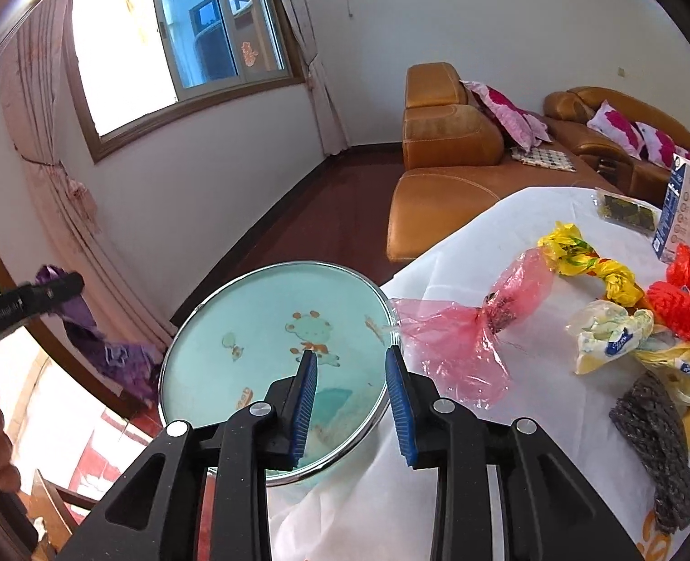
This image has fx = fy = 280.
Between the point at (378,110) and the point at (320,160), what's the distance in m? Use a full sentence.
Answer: The point at (378,110) and the point at (320,160) are 0.70 m apart.
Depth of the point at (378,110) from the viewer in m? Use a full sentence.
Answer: In camera coordinates, the point at (378,110) has a depth of 2.16 m.
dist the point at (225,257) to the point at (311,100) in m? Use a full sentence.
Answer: The distance separating the point at (225,257) and the point at (311,100) is roughly 1.59 m.
